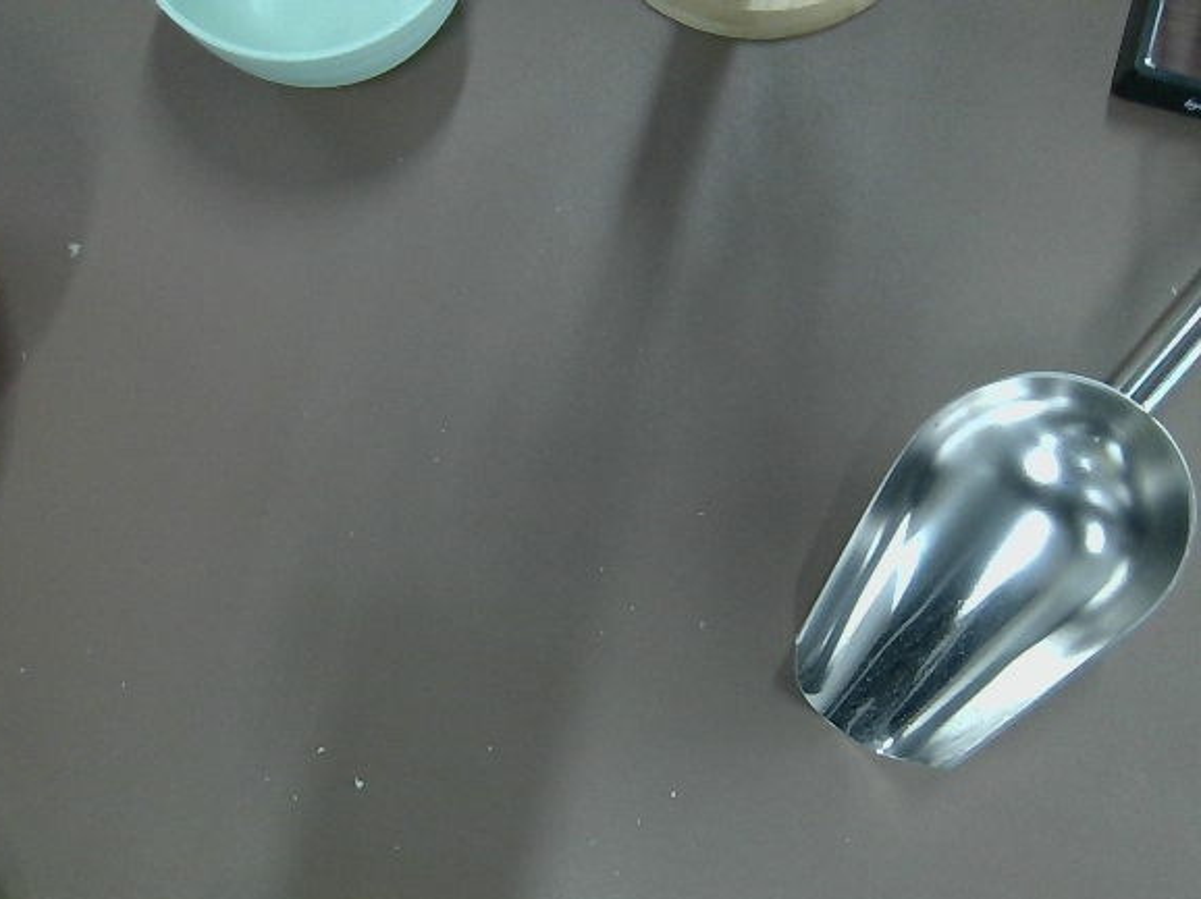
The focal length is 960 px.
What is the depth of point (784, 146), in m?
0.388
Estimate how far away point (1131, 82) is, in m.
0.374
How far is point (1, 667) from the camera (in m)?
0.378
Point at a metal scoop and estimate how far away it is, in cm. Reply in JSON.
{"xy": [1023, 534], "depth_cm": 33.6}
